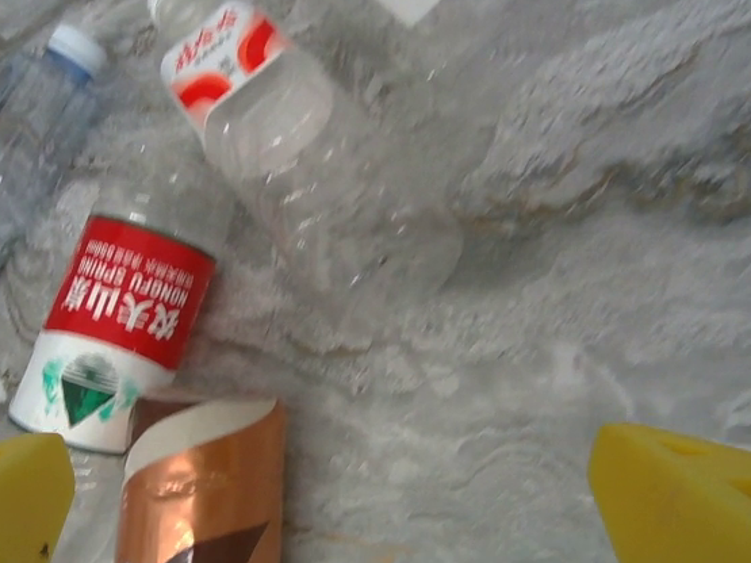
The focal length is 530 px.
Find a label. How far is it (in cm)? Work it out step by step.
Position in the image: (237, 42)
Edge pixels: (176, 101), (262, 14)
Apparent span = √((262 − 176)² + (101 − 14)²) = 122 px
Real span ≈ 5.5 cm
Depth = focal length × real span ÷ apparent span = 530 × 5.5 ÷ 122 = 23.9 cm
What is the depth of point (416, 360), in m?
0.216
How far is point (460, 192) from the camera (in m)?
0.232
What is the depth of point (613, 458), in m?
0.087
